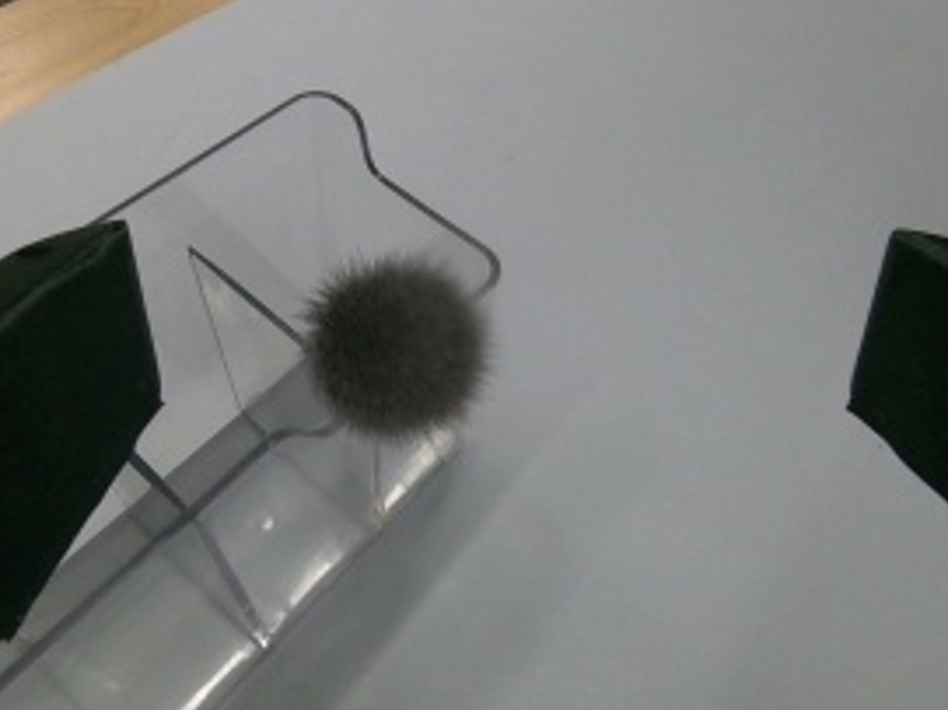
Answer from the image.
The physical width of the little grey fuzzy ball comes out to 25 mm.
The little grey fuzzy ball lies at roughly 106 mm from the camera.
